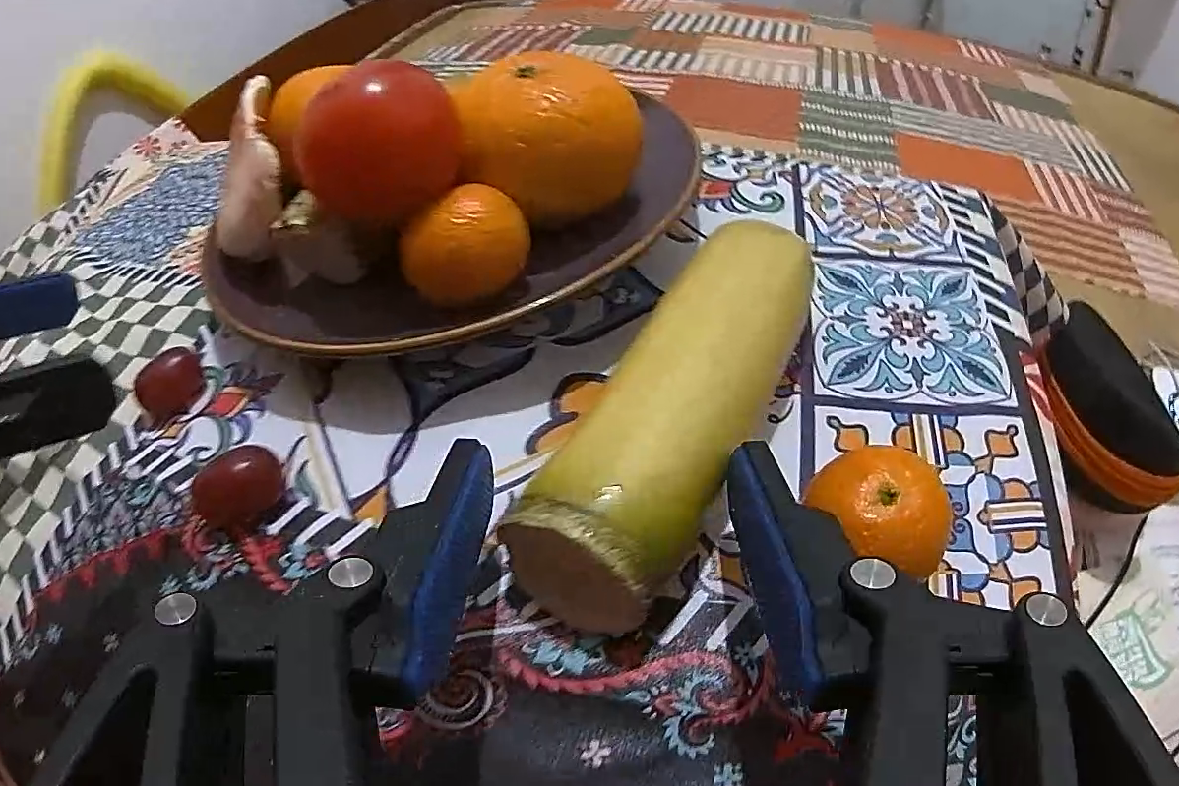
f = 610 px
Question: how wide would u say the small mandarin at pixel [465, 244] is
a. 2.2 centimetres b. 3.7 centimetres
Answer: b

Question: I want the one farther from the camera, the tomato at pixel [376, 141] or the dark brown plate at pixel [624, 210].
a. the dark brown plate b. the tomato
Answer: a

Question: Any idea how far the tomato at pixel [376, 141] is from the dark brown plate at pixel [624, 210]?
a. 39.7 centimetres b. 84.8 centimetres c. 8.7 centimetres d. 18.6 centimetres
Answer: c

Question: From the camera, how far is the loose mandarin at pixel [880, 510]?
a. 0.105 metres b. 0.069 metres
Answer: a

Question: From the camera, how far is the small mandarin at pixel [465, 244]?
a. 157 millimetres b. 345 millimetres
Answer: a

